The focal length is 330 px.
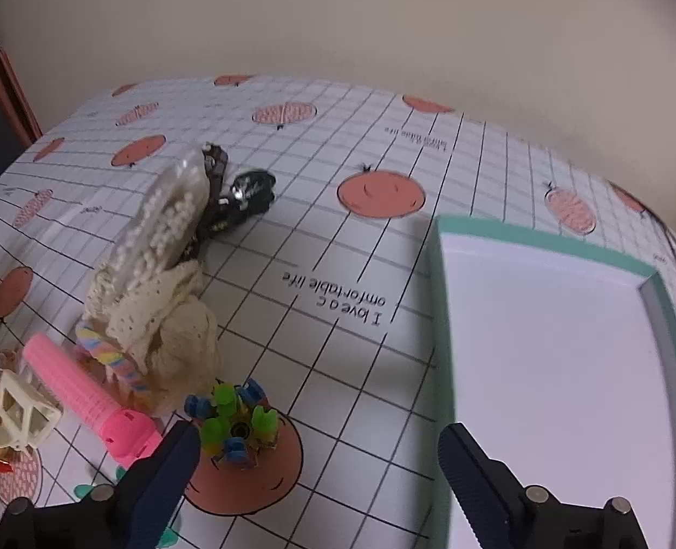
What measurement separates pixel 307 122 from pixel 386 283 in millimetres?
224

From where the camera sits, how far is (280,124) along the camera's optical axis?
33.6 centimetres

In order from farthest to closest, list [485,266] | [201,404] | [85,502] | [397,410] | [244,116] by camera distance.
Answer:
[244,116]
[485,266]
[397,410]
[201,404]
[85,502]

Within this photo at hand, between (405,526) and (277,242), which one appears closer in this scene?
(405,526)

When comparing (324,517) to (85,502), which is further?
(324,517)

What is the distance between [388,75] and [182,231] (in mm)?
368

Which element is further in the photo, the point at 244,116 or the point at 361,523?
the point at 244,116

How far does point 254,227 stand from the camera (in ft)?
0.781

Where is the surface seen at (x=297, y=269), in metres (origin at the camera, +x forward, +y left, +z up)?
(0.214, 0.026, 0.003)

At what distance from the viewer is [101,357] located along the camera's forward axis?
0.431 ft

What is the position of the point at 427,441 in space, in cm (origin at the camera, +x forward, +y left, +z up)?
(15.1, -4.7, -8.3)

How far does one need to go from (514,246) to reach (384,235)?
9.4 centimetres

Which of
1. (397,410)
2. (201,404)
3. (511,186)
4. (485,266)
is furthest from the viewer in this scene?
(511,186)

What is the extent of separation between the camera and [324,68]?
41.4 centimetres

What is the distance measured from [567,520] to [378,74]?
0.478m

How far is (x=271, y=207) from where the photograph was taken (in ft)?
0.823

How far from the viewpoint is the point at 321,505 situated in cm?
13.0

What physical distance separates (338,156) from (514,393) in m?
0.239

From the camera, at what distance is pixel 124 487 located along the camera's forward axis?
5.7cm

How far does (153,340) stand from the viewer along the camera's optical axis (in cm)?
15.4

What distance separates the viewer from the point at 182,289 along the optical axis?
167 millimetres

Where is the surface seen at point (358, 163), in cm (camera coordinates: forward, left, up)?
(28.7, -1.9, 10.0)

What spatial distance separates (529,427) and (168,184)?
0.231 m
